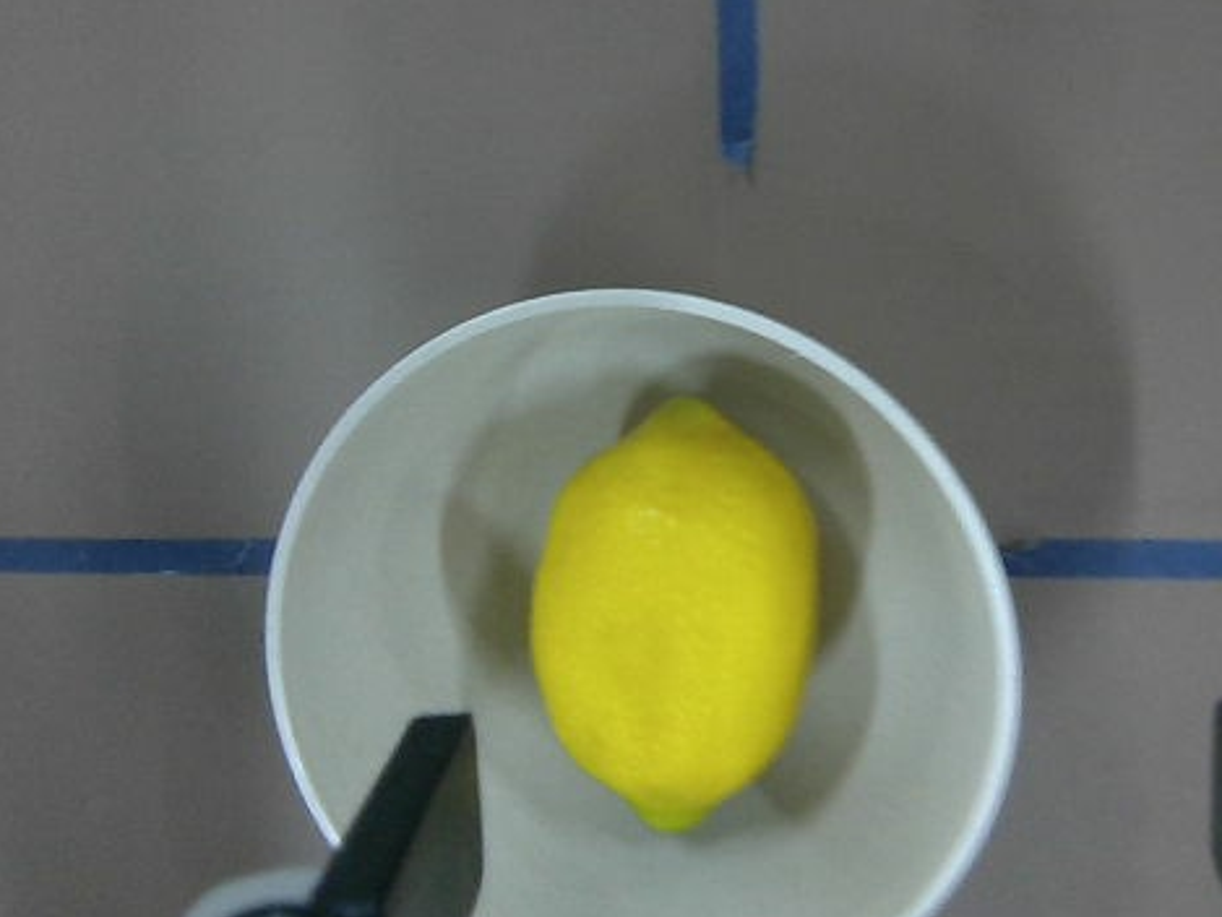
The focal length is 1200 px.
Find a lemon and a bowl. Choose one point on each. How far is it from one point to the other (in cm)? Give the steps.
Lemon: at (676, 584), depth ≈ 24.6 cm
Bowl: at (420, 506), depth ≈ 27.7 cm
Difference in the image plane ≈ 6.2 cm
Depth difference = 27.7 - 24.6 = 3.1 cm
Distance = √(difference in the image plane² + depth difference²) = √(6.2² + 3.1²) = 6.9 cm
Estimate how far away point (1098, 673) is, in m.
0.29
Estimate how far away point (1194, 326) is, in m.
0.28
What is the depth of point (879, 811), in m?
0.27
